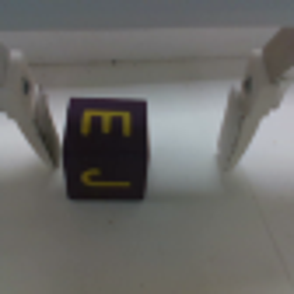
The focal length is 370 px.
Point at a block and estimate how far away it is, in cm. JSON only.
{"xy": [106, 145], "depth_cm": 14.6}
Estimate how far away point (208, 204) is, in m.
0.171
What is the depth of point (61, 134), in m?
0.193
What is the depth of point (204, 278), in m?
0.147
